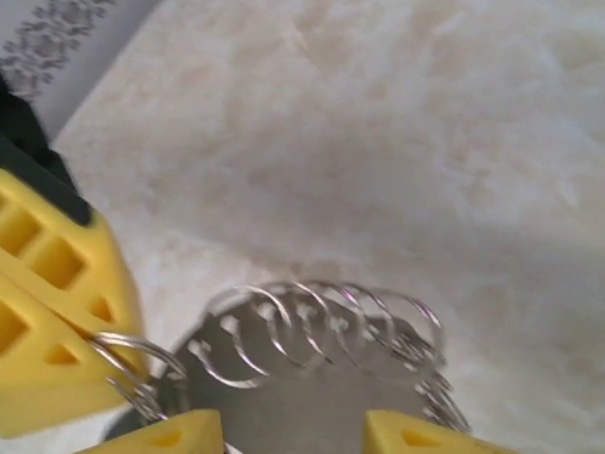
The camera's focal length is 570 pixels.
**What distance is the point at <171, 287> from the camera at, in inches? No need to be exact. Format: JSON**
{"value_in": 16}

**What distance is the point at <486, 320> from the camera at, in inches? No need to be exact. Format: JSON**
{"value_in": 10}

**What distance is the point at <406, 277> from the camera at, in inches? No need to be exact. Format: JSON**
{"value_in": 12}

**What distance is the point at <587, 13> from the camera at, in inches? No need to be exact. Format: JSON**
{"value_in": 13}

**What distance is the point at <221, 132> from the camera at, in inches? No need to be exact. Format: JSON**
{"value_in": 19}

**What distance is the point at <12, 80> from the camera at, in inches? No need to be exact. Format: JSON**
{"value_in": 28}

